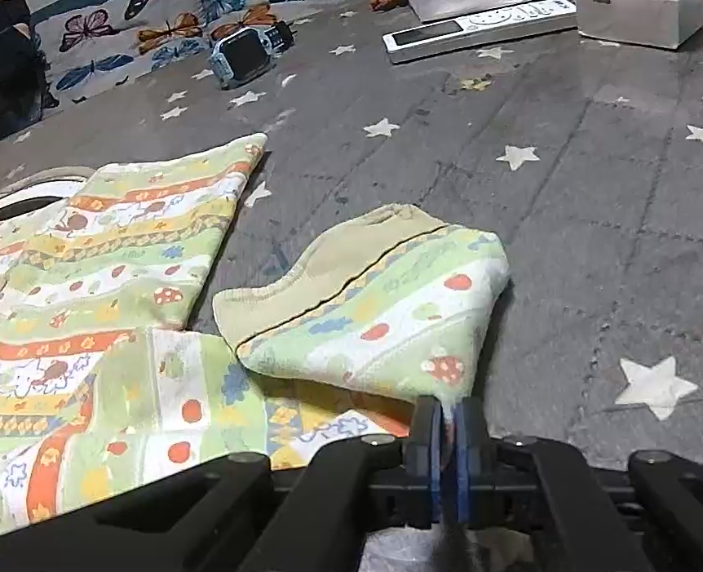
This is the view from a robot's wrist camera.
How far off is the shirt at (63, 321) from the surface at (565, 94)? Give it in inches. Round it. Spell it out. twelve inches
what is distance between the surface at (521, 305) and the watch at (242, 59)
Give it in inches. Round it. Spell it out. fifteen inches
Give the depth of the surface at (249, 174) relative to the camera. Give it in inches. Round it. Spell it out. fourteen inches
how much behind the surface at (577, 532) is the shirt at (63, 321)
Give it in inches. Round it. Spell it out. nine inches
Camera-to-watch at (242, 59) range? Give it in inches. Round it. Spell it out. nineteen inches
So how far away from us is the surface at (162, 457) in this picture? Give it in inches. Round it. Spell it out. eight inches
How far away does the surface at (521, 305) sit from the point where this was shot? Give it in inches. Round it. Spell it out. nine inches
